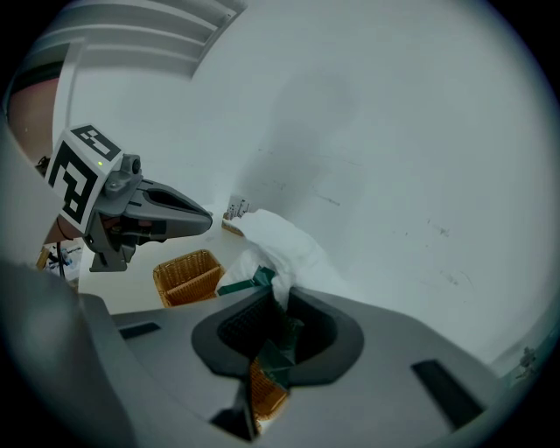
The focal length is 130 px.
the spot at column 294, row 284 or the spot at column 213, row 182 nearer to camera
the spot at column 294, row 284

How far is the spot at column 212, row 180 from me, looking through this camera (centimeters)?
61.9 cm or so.

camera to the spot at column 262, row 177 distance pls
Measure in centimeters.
Around 42.8 cm.

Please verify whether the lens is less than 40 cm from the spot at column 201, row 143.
no

